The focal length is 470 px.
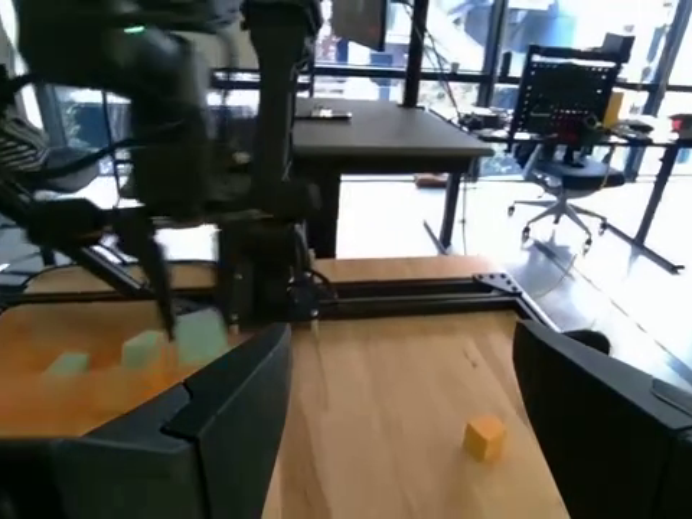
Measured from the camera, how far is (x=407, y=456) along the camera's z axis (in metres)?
0.464

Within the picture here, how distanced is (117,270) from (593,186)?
3074 millimetres

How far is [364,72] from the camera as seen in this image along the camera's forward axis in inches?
131.24

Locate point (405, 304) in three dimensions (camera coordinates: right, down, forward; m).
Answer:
(0.090, 0.067, 0.691)

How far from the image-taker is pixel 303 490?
426 millimetres

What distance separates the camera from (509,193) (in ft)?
12.774

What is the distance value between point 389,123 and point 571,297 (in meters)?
1.735

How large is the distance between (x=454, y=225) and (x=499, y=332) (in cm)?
259.8

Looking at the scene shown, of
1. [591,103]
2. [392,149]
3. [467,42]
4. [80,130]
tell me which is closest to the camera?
[392,149]

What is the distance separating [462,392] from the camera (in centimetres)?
54.9

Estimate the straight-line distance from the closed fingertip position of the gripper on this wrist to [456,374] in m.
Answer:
0.501

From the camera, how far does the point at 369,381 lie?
561 mm

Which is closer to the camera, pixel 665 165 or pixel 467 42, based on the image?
pixel 665 165

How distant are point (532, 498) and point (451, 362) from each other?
0.196 metres

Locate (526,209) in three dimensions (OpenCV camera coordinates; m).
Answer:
(1.412, -0.387, 3.578)

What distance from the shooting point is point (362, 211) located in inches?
129.12

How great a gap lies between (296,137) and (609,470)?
101.0 cm

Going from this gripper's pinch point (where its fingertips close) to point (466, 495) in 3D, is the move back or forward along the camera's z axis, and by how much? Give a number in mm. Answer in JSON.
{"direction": "forward", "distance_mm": 319}

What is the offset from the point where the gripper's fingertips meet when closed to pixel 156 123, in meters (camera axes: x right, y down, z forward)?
(-0.140, -0.109, 0.204)

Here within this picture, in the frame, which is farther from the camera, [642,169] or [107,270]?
[642,169]

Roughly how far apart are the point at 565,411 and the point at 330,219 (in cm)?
96.8

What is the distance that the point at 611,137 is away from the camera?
2.403m

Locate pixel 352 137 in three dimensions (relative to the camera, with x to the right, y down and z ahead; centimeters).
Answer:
(1.6, -27.1, 104.0)

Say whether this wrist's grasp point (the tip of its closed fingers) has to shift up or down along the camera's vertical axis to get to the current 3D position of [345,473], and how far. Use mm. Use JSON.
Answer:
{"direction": "down", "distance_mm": 186}

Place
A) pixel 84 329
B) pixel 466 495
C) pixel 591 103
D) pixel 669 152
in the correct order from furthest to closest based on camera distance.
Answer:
1. pixel 669 152
2. pixel 591 103
3. pixel 84 329
4. pixel 466 495

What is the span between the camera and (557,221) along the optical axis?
3268mm

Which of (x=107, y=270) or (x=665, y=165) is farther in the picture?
(x=665, y=165)
